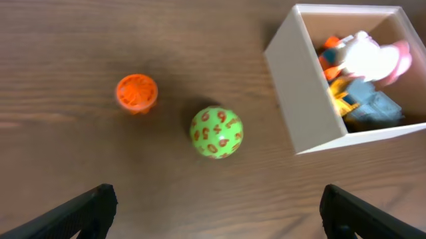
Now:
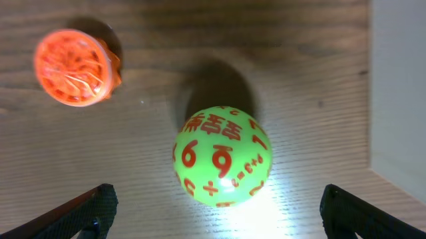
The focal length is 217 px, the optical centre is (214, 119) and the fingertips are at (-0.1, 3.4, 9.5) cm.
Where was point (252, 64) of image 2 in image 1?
[225, 100]
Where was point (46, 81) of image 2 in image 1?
[120, 95]
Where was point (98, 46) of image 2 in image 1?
[152, 81]
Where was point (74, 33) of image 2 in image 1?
[142, 75]
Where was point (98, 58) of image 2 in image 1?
[152, 85]
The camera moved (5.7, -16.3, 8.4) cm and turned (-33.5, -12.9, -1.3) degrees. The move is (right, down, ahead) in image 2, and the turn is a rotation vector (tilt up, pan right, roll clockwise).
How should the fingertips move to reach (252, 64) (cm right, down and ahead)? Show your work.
Match in image 1: (225, 100)
Lens distortion: small
With the camera's turn undone = (225, 100) rotated by (33.5, 12.9, 1.3) degrees = (290, -58)
Parallax in y = -58 - 64 = -122 px
Pixels from centre = -58 - 119 = -177 px
Depth = (focal length × move down - pixels from centre × move ahead) / parallax = (217 × (-16.3) - (-177) × 8.4) / (-122) = (-3537.1 - (-1486.8)) / (-122) = -2050.3 / (-122) = 16.8 cm
Right of the camera = (x - centre x) × depth / focal length = (252 - 214) × 16.8 / 217 = 2.9 cm
Down from the camera = (y - centre y) × depth / focal length = (64 - 119) × 16.8 / 217 = -4.3 cm
Offset = (right, down, depth) - fingertips = (2.9, -4.3, 16.8) - (-0.1, 3.4, 9.5) = (3.0, -7.7, 7.3) cm
Between the fingers? no
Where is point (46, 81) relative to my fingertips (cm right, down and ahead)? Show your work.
Match in image 1: (120, 95)
Lens distortion: small
With the camera's turn undone = (120, 95) rotated by (33.5, 12.9, 1.3) degrees = (160, -56)
Parallax in y = -56 - 81 = -137 px
Pixels from centre = -56 - 119 = -175 px
Depth = (focal length × move down - pixels from centre × move ahead) / parallax = (217 × (-16.3) - (-175) × 8.4) / (-137) = (-3537.1 - (-1470)) / (-137) = -2067.1 / (-137) = 15.1 cm
Right of the camera ≈ -11.9 cm
Down from the camera ≈ -2.7 cm
Offset = (right, down, depth) - fingertips = (-11.9, -2.7, 15.1) - (-0.1, 3.4, 9.5) = (-11.8, -6.1, 5.6) cm
Between the fingers? no
